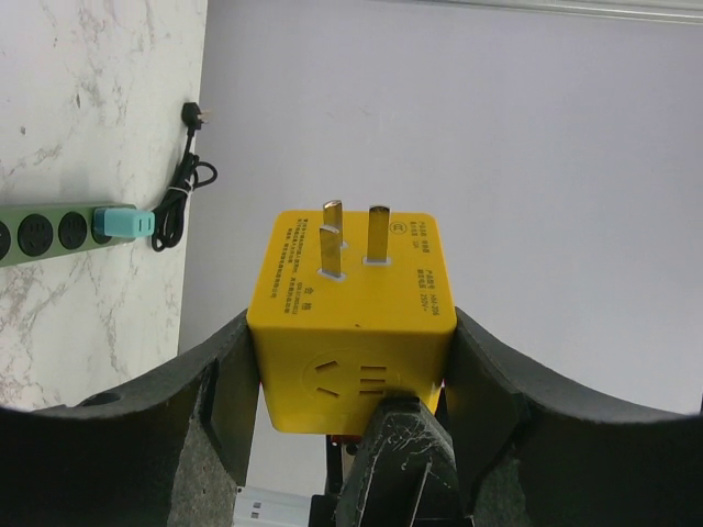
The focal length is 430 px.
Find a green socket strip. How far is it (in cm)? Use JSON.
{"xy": [35, 231], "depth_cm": 36.6}
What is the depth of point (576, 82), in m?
0.748
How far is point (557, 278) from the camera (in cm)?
76.8
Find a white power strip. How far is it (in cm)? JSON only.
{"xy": [259, 507], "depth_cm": 49.7}
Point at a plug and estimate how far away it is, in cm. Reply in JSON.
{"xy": [353, 315], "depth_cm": 11.8}
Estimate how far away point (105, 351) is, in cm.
53.5
